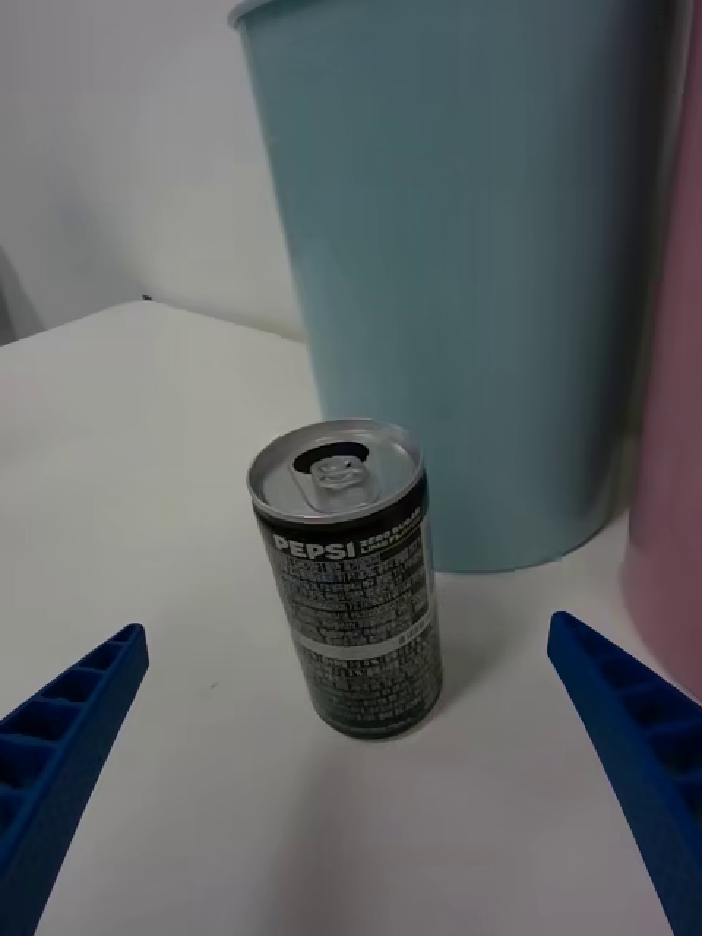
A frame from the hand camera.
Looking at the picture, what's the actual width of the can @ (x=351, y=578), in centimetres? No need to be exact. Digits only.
5

